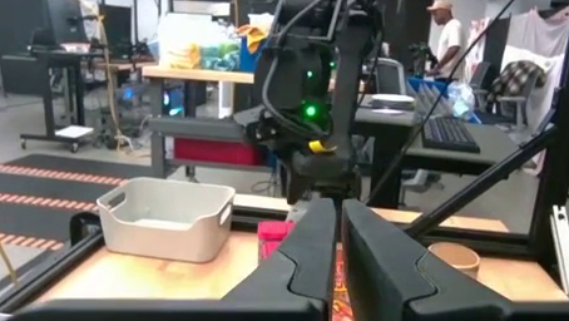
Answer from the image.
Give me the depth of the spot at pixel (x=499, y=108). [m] 4.31m
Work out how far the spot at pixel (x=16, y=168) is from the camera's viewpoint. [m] 3.50m
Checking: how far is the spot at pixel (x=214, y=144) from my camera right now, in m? 2.46m
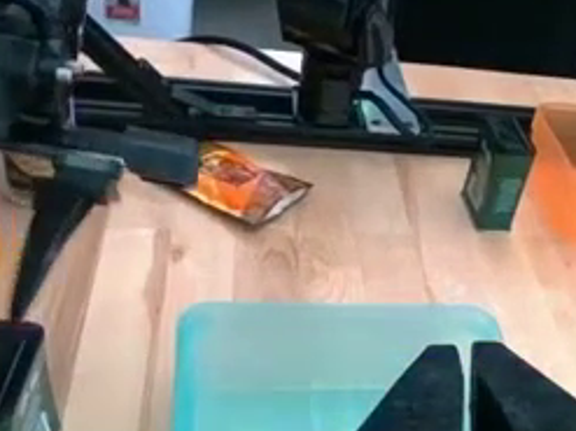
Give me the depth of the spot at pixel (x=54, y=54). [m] 0.33m
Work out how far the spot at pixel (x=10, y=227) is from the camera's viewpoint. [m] 0.57m
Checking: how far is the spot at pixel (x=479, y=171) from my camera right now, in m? 0.61m
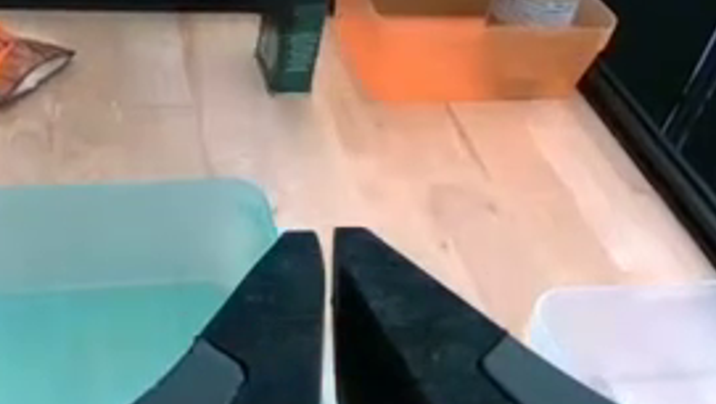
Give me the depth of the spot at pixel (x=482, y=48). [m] 0.61m
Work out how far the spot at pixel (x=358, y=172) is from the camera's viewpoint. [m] 0.56m
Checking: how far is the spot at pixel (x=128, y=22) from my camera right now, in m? 0.63m
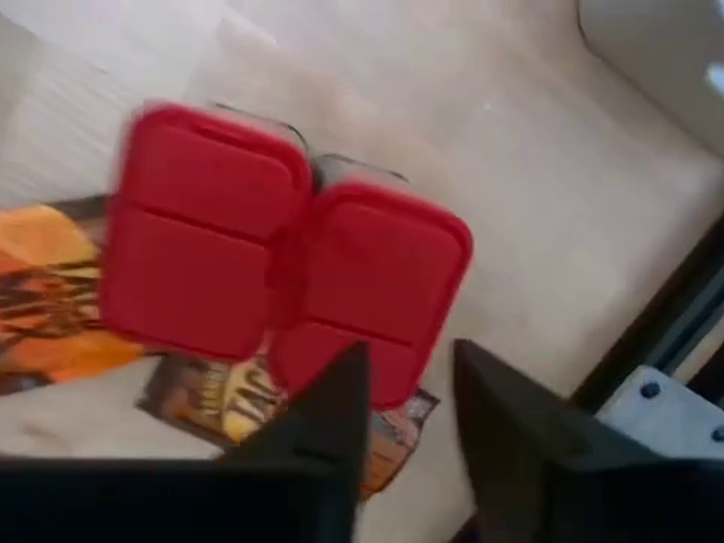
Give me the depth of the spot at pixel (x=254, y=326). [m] 0.14m
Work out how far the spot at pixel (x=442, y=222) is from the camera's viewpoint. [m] 0.13m
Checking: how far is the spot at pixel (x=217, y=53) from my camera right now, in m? 0.18m
